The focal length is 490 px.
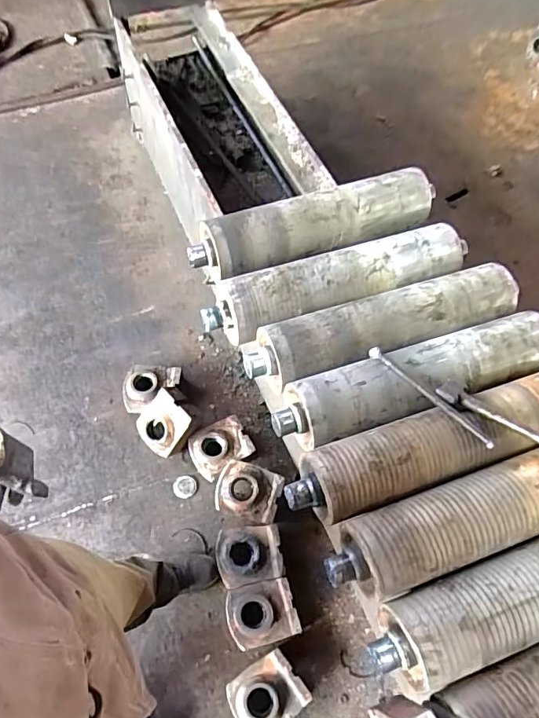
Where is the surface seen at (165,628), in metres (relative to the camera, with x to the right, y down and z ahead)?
(-0.294, 0.761, 1.268)

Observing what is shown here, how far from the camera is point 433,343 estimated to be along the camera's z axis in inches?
44.07

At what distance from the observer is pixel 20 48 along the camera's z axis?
210.9cm

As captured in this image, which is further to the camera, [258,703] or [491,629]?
[258,703]

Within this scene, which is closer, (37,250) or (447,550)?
(447,550)

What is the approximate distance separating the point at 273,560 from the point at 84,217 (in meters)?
1.452

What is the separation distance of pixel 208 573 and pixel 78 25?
223.0cm

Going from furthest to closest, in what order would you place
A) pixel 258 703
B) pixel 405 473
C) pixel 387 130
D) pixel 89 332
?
pixel 387 130 → pixel 89 332 → pixel 258 703 → pixel 405 473

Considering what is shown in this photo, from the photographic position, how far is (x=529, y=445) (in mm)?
1028

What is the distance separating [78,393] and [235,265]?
721 millimetres

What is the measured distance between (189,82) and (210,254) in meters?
0.965

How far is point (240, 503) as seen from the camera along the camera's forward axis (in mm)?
1380

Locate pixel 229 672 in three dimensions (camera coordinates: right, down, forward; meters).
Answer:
(-0.107, 0.854, 1.212)

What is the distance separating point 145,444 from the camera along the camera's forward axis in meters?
1.529

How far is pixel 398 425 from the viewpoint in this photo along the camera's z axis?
102.0 centimetres

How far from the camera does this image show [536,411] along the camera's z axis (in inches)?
40.40

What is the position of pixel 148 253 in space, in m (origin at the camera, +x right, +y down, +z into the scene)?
(-0.459, -0.388, 1.892)

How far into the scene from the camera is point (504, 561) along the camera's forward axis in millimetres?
880

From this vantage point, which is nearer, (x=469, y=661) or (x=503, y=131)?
(x=469, y=661)

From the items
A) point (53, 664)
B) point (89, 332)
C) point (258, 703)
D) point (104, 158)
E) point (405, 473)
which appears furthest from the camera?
point (104, 158)

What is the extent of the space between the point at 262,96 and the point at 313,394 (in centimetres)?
114.9

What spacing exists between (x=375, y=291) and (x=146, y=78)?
1106 millimetres

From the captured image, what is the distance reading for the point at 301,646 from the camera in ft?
4.251
